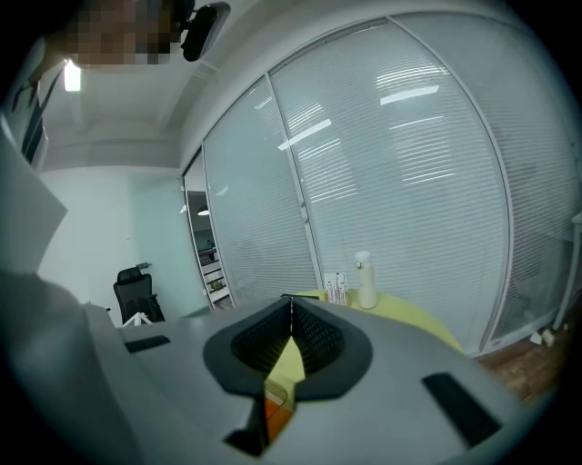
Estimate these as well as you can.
Input: What's the camera-distance offset of the point at x=241, y=282 beyond the point at x=317, y=268 in mm?
Output: About 339 millimetres
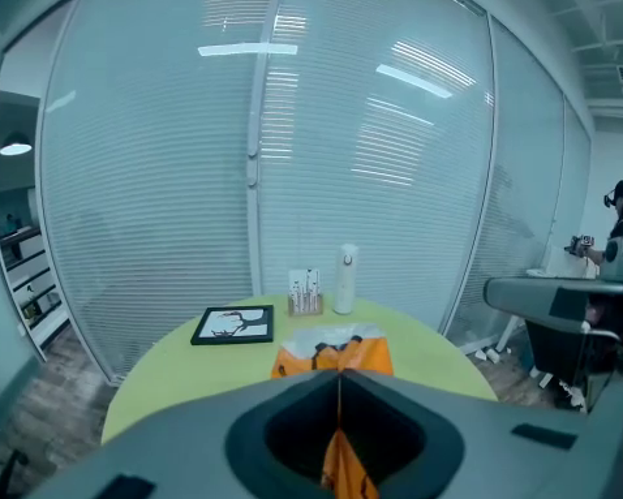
Input: What's the camera-distance offset of the point at x=193, y=271 beyond the point at x=246, y=368 in mm?
Output: About 313 millimetres
